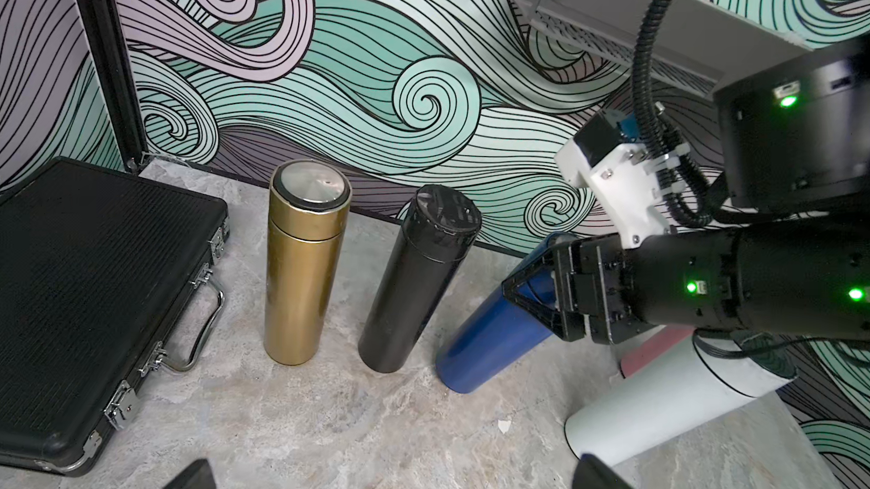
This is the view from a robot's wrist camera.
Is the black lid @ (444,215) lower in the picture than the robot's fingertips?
no
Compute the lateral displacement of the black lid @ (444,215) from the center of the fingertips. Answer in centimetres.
4.2 right
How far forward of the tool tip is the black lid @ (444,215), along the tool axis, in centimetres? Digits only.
21.5
